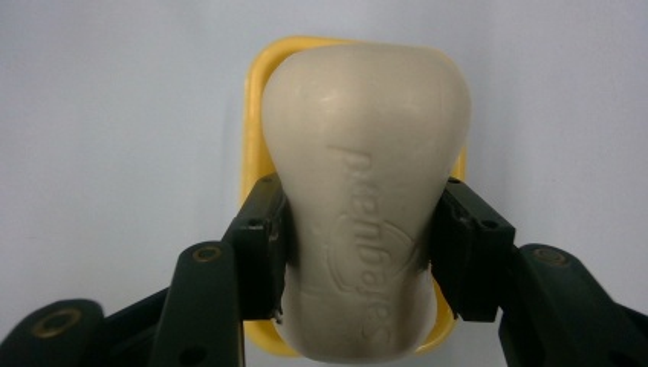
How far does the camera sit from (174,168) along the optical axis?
6.37 inches

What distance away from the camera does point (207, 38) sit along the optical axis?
6.42 inches

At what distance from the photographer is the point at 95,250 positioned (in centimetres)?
15.8

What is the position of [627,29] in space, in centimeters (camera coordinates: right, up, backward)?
(17.4, 8.8, -18.8)

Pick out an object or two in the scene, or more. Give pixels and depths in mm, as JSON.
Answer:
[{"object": "soap", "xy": [367, 207], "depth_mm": 68}]

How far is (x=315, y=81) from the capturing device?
66 millimetres

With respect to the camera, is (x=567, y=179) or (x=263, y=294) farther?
(x=567, y=179)

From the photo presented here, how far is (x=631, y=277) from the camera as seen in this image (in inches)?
7.44

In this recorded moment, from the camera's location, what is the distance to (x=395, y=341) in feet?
0.264

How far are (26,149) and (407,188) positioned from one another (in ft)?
0.587

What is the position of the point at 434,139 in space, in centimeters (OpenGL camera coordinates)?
(2.3, 0.9, -6.7)

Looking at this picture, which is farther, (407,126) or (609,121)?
(609,121)

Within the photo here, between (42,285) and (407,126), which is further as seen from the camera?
(42,285)

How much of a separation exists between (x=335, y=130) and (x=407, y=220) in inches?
1.02

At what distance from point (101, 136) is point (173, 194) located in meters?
0.043

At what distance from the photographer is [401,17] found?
174 mm

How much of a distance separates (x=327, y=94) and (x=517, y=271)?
0.174 ft

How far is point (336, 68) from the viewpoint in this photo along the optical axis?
66 millimetres
